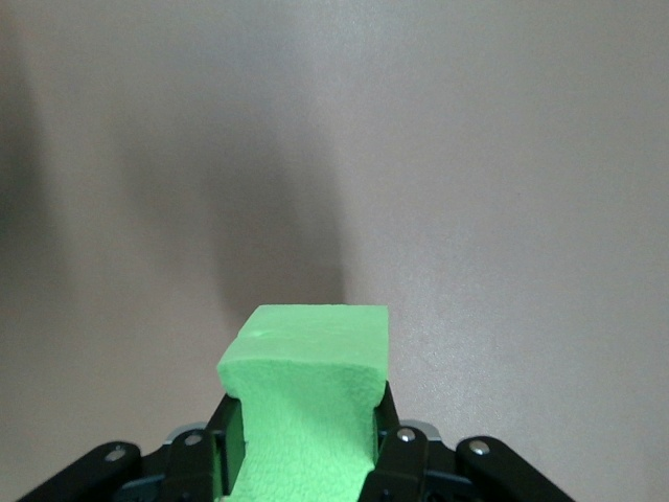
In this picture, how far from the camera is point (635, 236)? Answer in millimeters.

~253 mm

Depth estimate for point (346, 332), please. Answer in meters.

~0.156 m

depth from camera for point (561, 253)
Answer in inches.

~10.0 in

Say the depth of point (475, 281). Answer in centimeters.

~25.8 cm

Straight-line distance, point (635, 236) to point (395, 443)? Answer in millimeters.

~232 mm

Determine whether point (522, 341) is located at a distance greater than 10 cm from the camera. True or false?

True

